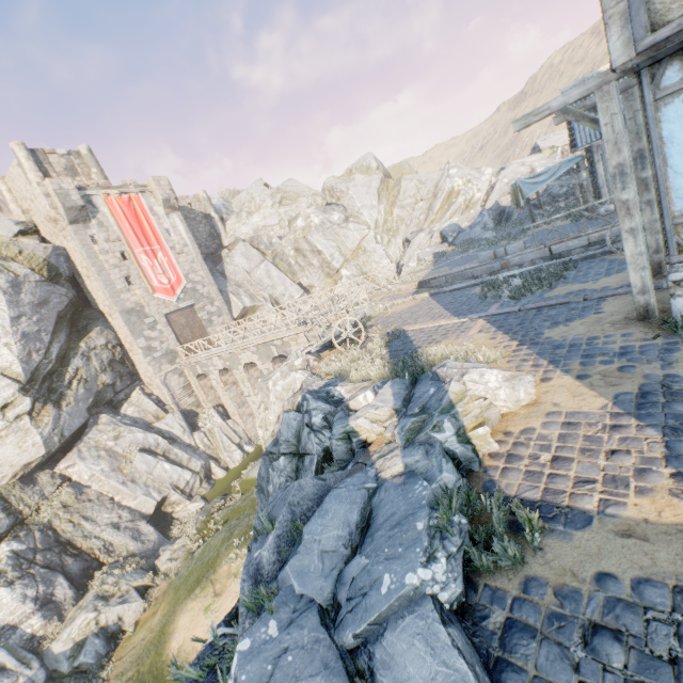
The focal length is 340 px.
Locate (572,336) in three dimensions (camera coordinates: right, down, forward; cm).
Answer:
(450, -9, 665)

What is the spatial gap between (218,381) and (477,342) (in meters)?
22.8

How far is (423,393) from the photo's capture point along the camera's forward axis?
6.17m

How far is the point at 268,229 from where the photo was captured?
38.7m

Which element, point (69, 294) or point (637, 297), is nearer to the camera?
point (637, 297)

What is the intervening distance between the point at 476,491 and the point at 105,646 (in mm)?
19060

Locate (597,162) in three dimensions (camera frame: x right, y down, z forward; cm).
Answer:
(1224, -856, 1636)

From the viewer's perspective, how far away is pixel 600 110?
5.36 m

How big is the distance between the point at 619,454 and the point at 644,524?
942 millimetres

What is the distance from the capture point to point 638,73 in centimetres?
486

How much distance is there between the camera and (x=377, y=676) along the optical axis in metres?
2.52

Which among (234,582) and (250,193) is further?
(250,193)

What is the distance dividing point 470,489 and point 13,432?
2497cm

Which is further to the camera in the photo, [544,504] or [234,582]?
[234,582]

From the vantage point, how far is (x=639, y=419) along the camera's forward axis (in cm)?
410

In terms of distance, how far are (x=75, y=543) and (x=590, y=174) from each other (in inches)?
1355

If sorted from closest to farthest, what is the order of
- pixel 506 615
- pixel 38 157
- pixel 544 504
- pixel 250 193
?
pixel 506 615, pixel 544 504, pixel 38 157, pixel 250 193

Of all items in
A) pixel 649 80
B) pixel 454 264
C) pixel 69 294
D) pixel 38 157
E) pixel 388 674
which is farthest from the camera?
pixel 38 157

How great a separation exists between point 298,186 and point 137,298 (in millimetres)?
25209

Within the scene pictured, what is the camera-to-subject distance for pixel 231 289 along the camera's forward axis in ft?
113

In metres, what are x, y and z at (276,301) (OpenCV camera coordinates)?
(-6.77, -4.20, 35.81)

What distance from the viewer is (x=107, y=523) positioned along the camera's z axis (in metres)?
19.6

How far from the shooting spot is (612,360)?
17.8ft
